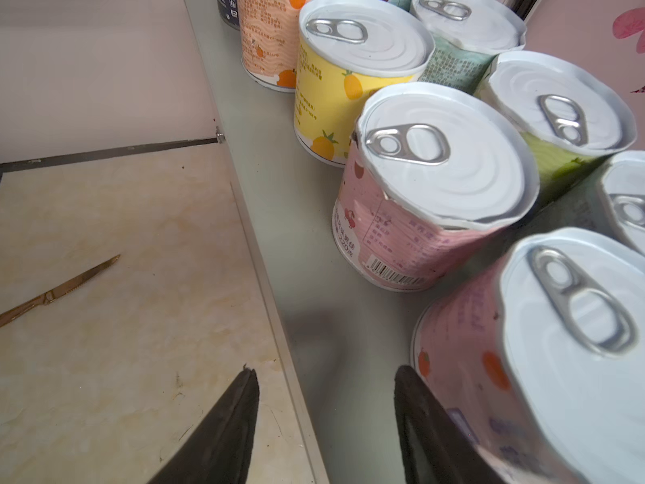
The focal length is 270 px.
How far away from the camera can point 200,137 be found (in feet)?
2.13

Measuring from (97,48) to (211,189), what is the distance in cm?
28.3

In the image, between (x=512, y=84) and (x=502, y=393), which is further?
(x=512, y=84)

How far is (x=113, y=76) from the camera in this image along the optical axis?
49.6 centimetres

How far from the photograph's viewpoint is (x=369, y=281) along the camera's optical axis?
14.4 cm

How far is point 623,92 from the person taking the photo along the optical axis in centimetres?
51.2

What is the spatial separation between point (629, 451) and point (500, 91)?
0.13 meters

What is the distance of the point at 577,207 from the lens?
0.12 m

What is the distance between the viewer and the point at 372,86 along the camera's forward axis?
130 mm

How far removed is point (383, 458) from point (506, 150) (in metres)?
0.13

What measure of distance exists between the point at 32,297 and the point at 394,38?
24.16 inches

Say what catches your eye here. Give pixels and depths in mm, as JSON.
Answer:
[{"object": "gold knife", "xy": [38, 299], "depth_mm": 437}]

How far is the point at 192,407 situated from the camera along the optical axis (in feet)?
1.32

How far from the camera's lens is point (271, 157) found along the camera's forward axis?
0.17m

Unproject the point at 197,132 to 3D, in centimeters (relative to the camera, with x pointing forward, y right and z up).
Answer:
(63.8, -29.8, 24.6)

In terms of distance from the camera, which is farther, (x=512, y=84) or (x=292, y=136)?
(x=292, y=136)

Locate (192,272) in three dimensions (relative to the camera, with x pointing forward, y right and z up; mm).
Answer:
(489, -234, -50)

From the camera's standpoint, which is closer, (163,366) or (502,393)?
(502,393)
